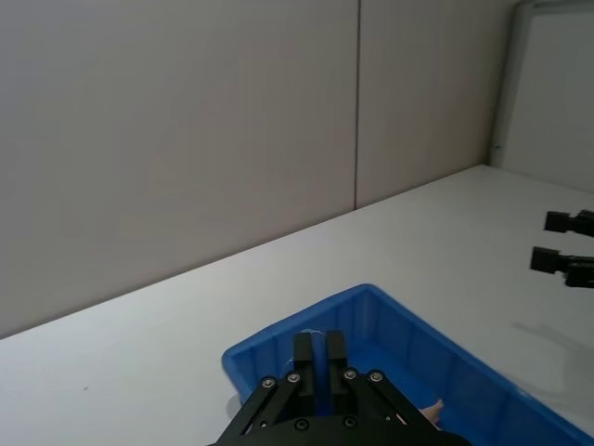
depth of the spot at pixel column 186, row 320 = 448 millimetres
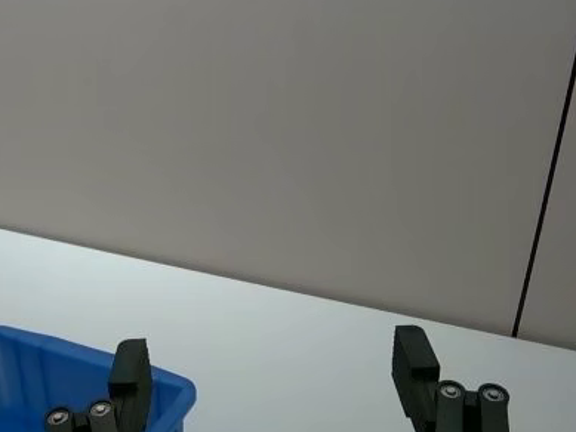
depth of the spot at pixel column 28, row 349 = 422 millimetres
